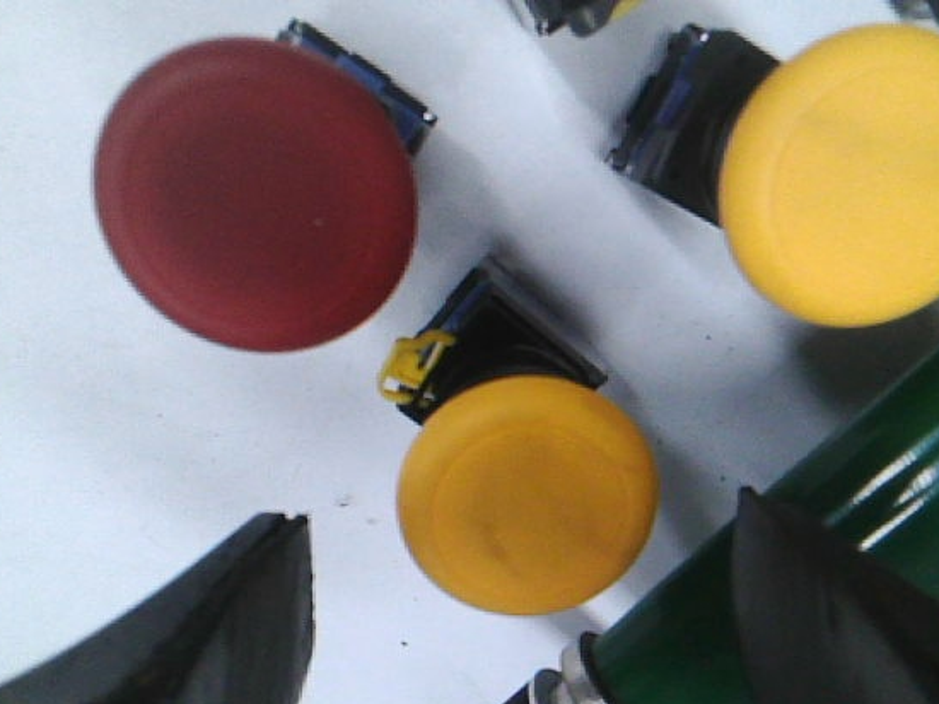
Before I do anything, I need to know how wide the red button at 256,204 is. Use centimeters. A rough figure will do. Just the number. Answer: 4
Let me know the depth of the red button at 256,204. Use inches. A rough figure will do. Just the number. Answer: 4
